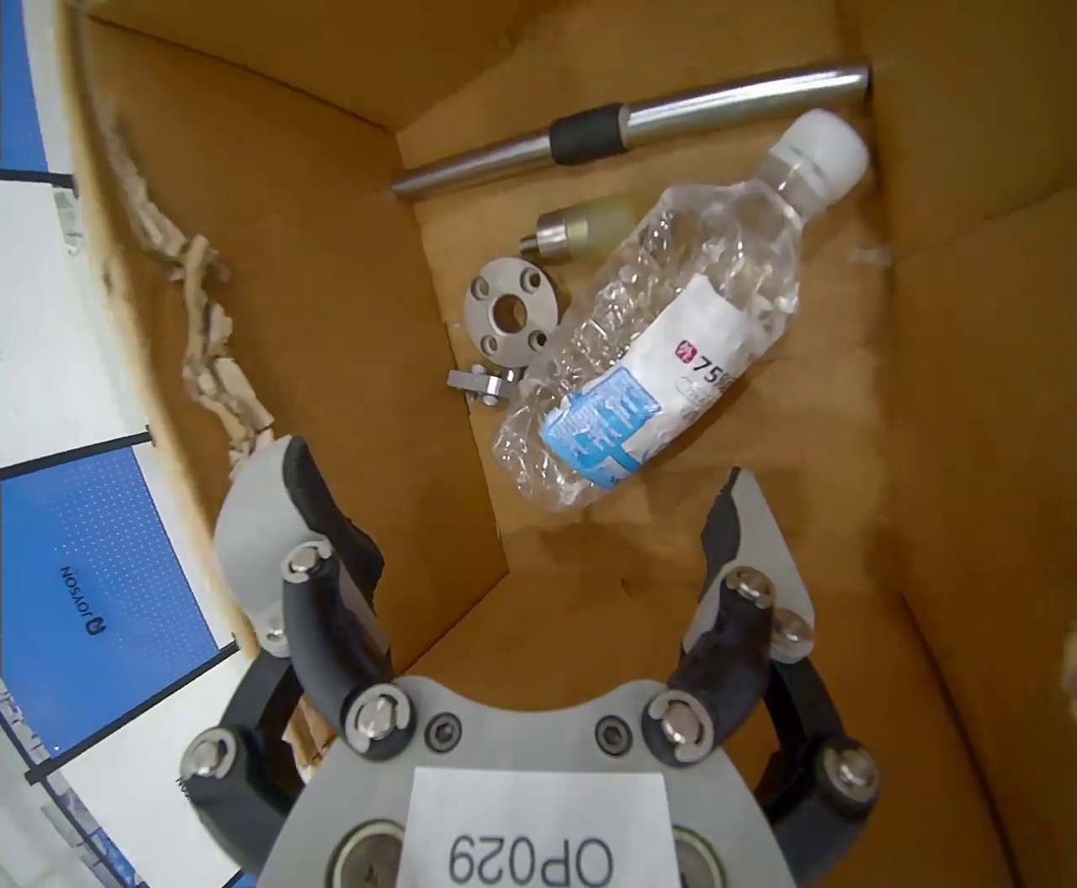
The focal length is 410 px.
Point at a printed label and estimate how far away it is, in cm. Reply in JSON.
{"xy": [690, 356], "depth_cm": 14.9}
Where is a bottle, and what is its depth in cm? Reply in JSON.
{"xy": [697, 294], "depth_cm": 14.6}
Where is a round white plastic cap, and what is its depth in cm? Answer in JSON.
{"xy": [820, 146], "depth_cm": 13.6}
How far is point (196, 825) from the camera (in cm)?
211.2
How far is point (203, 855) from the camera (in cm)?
211.0
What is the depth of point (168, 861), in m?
1.955
